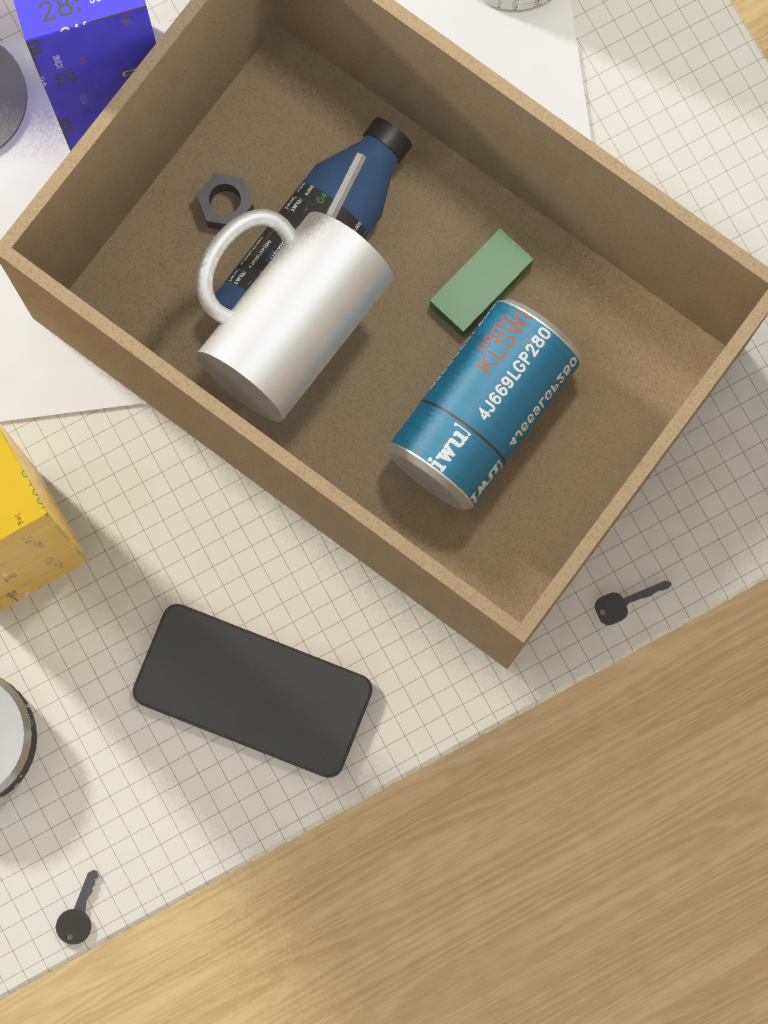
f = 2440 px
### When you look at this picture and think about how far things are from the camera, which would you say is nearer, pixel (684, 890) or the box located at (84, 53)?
box located at (84, 53)

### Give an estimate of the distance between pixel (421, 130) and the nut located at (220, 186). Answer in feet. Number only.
0.4

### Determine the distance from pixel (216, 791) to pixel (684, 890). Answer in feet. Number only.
2.3

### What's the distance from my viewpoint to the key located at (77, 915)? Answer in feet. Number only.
5.0

